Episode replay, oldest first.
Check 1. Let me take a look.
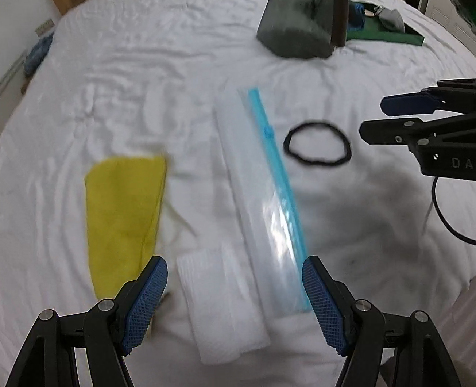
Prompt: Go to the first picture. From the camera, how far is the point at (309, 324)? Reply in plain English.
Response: Looks like 0.168 m.

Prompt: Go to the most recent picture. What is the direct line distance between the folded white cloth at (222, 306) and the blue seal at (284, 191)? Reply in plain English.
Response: Best guess: 0.125 m.

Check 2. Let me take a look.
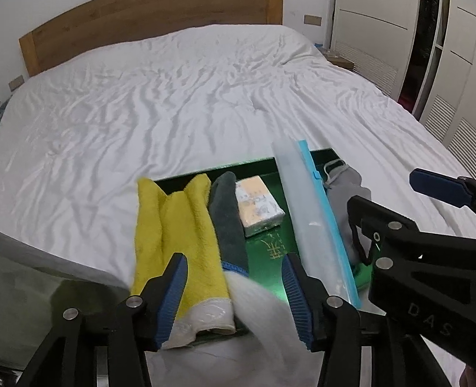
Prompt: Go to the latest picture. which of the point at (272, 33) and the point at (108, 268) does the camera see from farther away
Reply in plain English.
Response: The farther one is the point at (272, 33).

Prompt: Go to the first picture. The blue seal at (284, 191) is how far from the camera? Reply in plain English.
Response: It's about 0.223 m away.

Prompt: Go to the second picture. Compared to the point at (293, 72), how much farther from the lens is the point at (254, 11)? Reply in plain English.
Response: About 0.443 m further away.

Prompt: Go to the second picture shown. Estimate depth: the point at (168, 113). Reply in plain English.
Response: I'd say 0.473 m.

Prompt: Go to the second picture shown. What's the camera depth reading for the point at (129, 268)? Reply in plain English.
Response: Looks like 0.238 m.

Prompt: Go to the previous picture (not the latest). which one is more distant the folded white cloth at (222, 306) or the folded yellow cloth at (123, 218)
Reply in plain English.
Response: The folded yellow cloth lies farther out.

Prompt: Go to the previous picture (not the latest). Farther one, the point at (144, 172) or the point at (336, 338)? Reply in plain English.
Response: The point at (144, 172) is more distant.

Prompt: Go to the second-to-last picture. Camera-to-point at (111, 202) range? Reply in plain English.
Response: Depth: 0.224 m.

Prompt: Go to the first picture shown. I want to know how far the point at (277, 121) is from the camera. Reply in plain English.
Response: It's roughly 0.264 m from the lens.

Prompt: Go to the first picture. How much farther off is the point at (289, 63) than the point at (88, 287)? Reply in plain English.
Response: 0.113 m.

